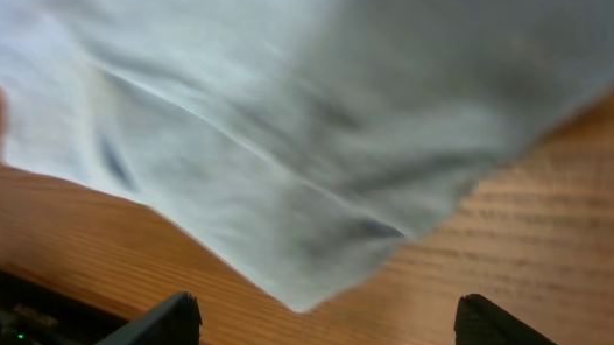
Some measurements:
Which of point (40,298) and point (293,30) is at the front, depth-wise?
Point (293,30)
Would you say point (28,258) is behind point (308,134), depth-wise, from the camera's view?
Yep
